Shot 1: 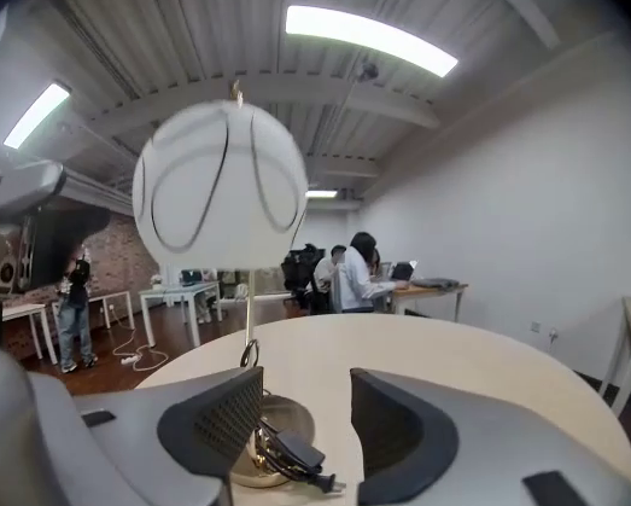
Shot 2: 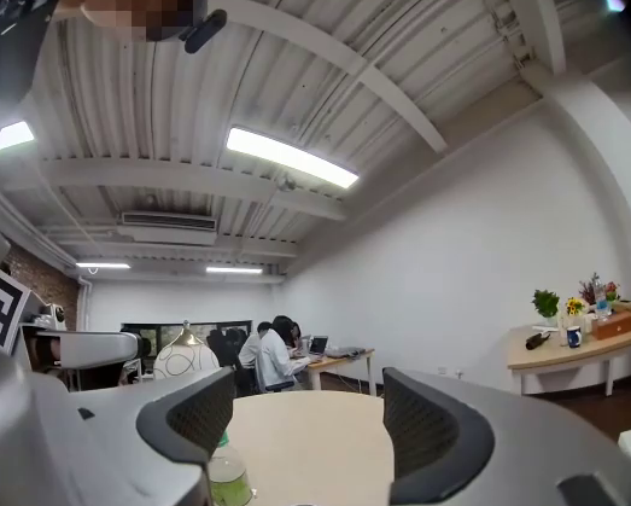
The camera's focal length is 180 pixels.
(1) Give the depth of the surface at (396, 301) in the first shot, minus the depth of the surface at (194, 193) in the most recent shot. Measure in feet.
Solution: -3.6
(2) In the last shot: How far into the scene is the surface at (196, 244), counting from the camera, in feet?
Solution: 9.8
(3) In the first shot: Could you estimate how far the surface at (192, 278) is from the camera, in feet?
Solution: 8.9
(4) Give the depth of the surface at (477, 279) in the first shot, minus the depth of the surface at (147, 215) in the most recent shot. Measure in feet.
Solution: -1.2
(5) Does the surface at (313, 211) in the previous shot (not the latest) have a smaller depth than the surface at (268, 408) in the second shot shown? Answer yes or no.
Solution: no
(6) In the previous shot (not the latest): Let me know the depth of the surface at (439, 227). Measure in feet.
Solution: 7.4
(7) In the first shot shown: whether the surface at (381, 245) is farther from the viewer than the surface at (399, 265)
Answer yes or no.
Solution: yes
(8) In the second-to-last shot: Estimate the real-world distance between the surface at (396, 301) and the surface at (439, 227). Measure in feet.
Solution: 5.5
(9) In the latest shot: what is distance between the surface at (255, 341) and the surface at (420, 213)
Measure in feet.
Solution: 8.7
